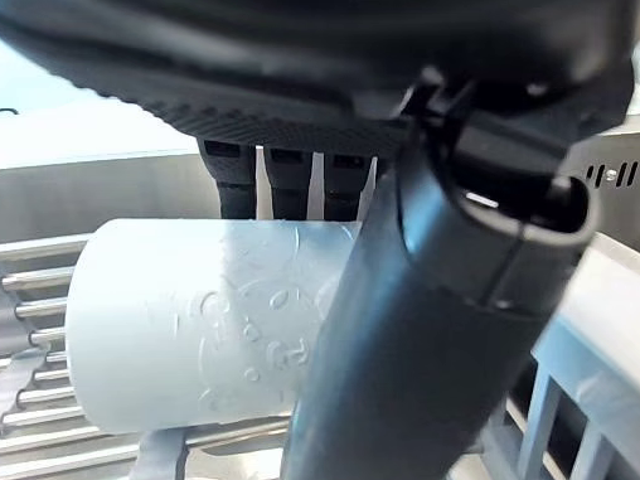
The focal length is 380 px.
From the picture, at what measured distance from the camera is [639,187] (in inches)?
11.43

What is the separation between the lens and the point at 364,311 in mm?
58

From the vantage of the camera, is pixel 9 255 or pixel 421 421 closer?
pixel 421 421

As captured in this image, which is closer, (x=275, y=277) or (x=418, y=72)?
(x=418, y=72)

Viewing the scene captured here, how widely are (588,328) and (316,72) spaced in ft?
0.287

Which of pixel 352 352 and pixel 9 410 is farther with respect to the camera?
pixel 9 410

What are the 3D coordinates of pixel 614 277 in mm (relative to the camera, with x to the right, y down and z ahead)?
(85, 11, 103)

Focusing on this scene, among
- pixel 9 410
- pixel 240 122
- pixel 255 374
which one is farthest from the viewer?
pixel 9 410

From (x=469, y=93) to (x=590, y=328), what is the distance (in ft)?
0.238

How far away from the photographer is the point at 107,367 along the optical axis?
0.103 metres

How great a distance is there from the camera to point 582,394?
85mm

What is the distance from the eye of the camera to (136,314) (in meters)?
0.103

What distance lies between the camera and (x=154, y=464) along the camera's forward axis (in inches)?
4.53

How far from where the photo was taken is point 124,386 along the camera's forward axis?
0.104 metres

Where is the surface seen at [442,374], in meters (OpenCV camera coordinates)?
(0.018, 0.020, 0.054)

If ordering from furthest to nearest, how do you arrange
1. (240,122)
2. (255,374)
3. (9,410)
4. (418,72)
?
(9,410)
(255,374)
(240,122)
(418,72)

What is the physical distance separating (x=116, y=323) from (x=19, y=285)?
0.133 metres

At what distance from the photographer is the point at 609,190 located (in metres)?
0.291

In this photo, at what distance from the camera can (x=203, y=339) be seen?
0.101 m

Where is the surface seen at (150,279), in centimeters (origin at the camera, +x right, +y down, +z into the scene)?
(-4.5, 1.0, 10.6)

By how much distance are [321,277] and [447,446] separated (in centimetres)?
5.8

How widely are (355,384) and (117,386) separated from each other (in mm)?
74
